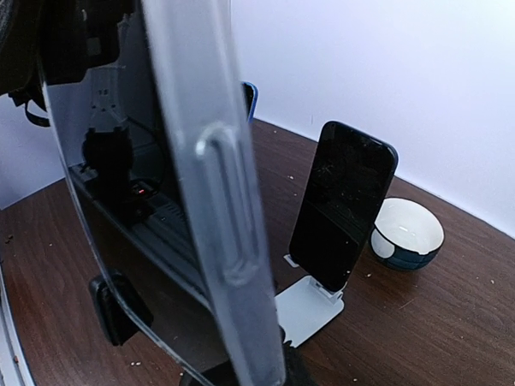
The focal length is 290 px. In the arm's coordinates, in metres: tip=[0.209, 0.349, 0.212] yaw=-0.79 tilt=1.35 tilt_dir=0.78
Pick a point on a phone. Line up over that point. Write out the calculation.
Phone: at (354, 166)
Going straight down, the gripper lands at: (251, 358)
Error right in the image ≈ 0.082 m
Error up in the image ≈ 0.148 m
Image right, in the arm's axes = (cos(yaw), sin(yaw)) = (cos(-0.79), sin(-0.79)) = (0.704, -0.710)
Image up, in the arm's axes = (-sin(yaw), cos(yaw)) = (0.710, 0.704)
Move = error right * image right + error up * image up = 0.082 * (0.704, -0.710) + 0.148 * (0.710, 0.704) = (0.163, 0.046) m
Goal = tip + move = (0.209, 0.349) + (0.163, 0.046) = (0.372, 0.395) m
Distance to move = sqrt(0.163^2 + 0.046^2) = 0.169 m
Lined up before moving (within 0.02 m)? 0.169 >= 0.02, so no
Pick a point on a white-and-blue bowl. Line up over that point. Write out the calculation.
White-and-blue bowl: at (407, 237)
Going straight down, the gripper lands at: (251, 358)
Error right in the image ≈ 0.239 m
Error up in the image ≈ 0.244 m
Image right, in the arm's axes = (cos(yaw), sin(yaw)) = (cos(-0.79), sin(-0.79)) = (0.704, -0.710)
Image up, in the arm's axes = (-sin(yaw), cos(yaw)) = (0.710, 0.704)
Move = error right * image right + error up * image up = 0.239 * (0.704, -0.710) + 0.244 * (0.710, 0.704) = (0.341, 0.002) m
Goal = tip + move = (0.209, 0.349) + (0.341, 0.002) = (0.550, 0.351) m
Distance to move = sqrt(0.341^2 + 0.002^2) = 0.341 m
Lined up before moving (within 0.02 m)? 0.341 >= 0.02, so no
